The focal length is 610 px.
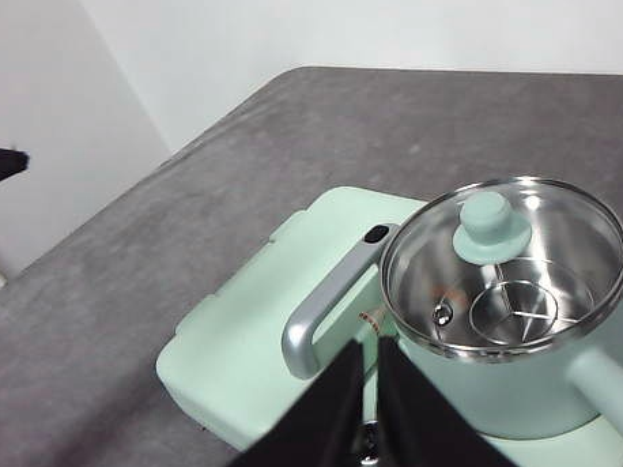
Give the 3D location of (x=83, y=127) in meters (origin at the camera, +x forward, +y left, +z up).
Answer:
(1.573, 0.560, 0.264)

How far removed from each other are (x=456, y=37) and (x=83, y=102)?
102.1 centimetres

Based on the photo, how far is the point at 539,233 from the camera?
0.386 meters

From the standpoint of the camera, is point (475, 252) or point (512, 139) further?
point (512, 139)

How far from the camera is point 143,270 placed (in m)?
0.803

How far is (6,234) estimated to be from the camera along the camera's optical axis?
1.545 meters

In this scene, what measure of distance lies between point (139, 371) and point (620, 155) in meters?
0.554

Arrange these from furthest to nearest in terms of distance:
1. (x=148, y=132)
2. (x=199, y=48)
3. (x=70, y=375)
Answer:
(x=148, y=132) > (x=199, y=48) > (x=70, y=375)

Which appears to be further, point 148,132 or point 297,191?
point 148,132

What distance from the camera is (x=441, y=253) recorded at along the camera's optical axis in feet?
1.421

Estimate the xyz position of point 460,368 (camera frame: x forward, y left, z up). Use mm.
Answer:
(355, -87, -79)

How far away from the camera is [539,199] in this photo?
385 millimetres

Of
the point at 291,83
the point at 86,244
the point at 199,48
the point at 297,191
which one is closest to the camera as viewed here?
the point at 297,191

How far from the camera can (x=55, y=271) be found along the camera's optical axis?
0.878 meters

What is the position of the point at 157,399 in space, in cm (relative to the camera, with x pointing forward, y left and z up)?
(61.8, 14.8, -16.0)

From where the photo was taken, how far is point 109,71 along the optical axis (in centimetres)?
156.5

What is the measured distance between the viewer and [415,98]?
0.895 m

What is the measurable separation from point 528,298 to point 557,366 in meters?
0.063

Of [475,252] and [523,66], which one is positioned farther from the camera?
[523,66]

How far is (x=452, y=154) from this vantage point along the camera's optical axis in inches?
29.51

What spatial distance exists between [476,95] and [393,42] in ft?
0.653

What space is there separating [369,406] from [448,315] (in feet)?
0.304

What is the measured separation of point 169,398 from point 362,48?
26.04 inches
